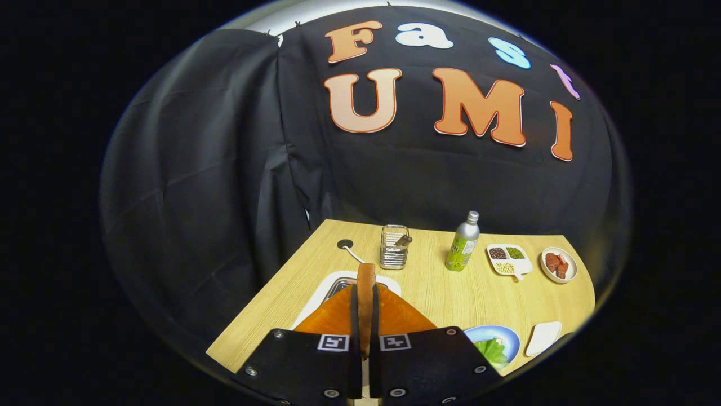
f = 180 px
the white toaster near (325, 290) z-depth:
0.226 m
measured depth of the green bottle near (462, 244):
0.395 m
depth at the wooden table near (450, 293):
0.371 m
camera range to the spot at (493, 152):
0.503 m
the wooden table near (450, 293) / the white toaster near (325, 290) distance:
0.316 m
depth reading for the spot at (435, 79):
0.437 m
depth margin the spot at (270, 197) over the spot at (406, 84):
0.215 m
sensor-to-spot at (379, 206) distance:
0.785 m
